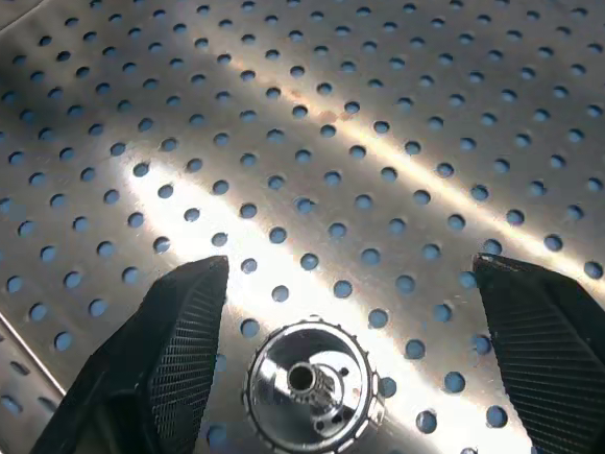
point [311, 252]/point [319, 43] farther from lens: point [319, 43]
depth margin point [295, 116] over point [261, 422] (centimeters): 6.4
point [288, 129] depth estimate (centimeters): 22.6
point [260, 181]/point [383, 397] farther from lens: point [260, 181]
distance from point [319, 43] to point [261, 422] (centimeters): 20.8
